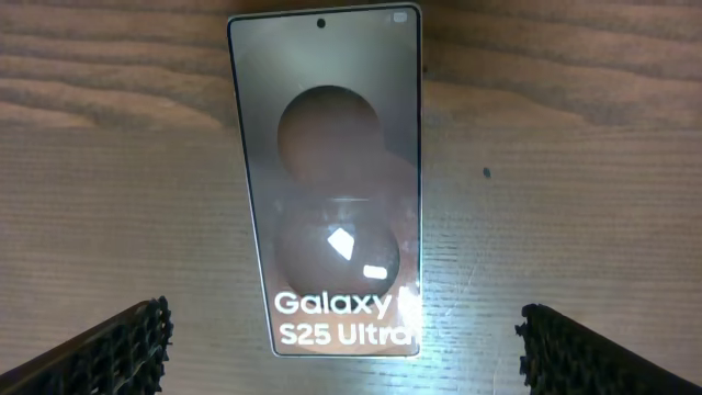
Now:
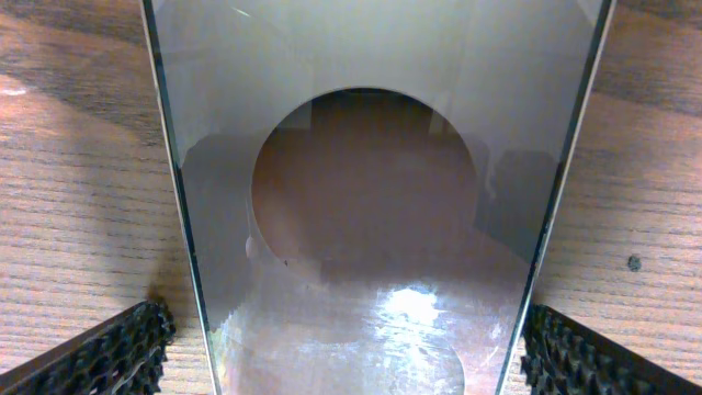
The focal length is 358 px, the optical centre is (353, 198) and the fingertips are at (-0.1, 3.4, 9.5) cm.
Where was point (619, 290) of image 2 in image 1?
[480, 191]
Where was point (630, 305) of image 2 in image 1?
[490, 201]
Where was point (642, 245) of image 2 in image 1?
[488, 161]
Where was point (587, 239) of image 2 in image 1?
[457, 160]
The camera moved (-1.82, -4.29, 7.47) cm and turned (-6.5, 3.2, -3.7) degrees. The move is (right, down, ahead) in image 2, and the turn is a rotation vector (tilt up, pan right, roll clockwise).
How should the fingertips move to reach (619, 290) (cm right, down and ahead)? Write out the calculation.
Match in image 1: (480, 191)
Lens distortion: small
Corrected for the turn = (480, 191) rotated by (6.5, -3.2, 3.7) degrees = (460, 158)
Parallax in x = 460 - 619 = -159 px
Pixels from centre = 460 - 353 = 107 px
Depth = (focal length * move right - pixels from centre * move ahead) / parallax = (358 * (-1.82) - 107 * 7.47) / (-159) = (-651.56 - 799.29) / (-159) = -1450.85 / (-159) = 9.1 cm
Right of the camera = (x - centre x) * depth / focal length = (619 - 353) * 9.1 / 358 = 6.8 cm
Down from the camera = (y - centre y) * depth / focal length = (290 - 198) * 9.1 / 358 = 2.3 cm
From the fingertips = (right, down, depth) - fingertips = (6.8, 2.3, 9.1) - (-0.1, 3.4, 9.5) = (6.9, -1.1, -0.4) cm
If I closed now, would that point be between the fingertips? no
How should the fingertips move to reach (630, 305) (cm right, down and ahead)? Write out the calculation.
Match in image 1: (490, 201)
Lens distortion: small
Corrected for the turn = (490, 201) rotated by (6.5, -3.2, 3.7) degrees = (469, 169)
Parallax in x = 469 - 630 = -161 px
Pixels from centre = 469 - 353 = 116 px
Depth = (focal length * move right - pixels from centre * move ahead) / parallax = (358 * (-1.82) - 116 * 7.47) / (-161) = (-651.56 - 866.52) / (-161) = -1518.08 / (-161) = 9.4 cm
Right of the camera = (x - centre x) * depth / focal length = (630 - 353) * 9.4 / 358 = 7.3 cm
Down from the camera = (y - centre y) * depth / focal length = (305 - 198) * 9.4 / 358 = 2.8 cm
From the fingertips = (right, down, depth) - fingertips = (7.3, 2.8, 9.4) - (-0.1, 3.4, 9.5) = (7.4, -0.6, -0.1) cm
If I closed now, would that point be between the fingertips? no
